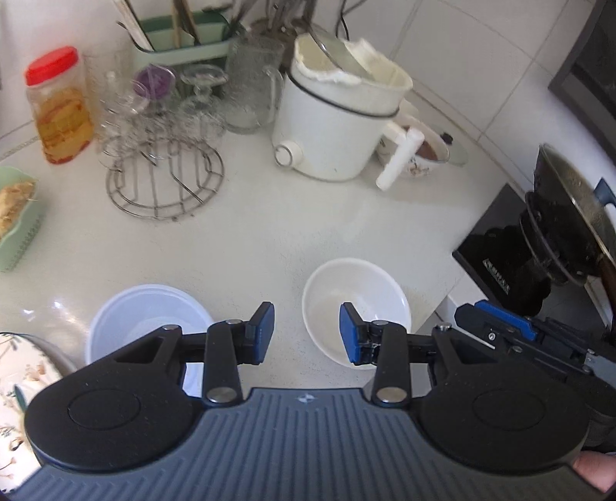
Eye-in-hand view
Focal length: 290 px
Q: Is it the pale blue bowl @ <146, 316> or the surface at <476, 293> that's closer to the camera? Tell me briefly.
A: The pale blue bowl @ <146, 316> sits closer.
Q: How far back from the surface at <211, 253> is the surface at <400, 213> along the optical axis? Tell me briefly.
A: Depth difference is 0.130 m.
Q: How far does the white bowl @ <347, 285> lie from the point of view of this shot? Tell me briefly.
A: 0.324 m from the camera.
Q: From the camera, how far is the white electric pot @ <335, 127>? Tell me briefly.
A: 0.350 m or so.
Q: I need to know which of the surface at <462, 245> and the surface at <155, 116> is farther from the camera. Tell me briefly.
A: It would be the surface at <462, 245>.
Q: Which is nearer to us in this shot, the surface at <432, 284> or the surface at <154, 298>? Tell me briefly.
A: The surface at <154, 298> is closer.
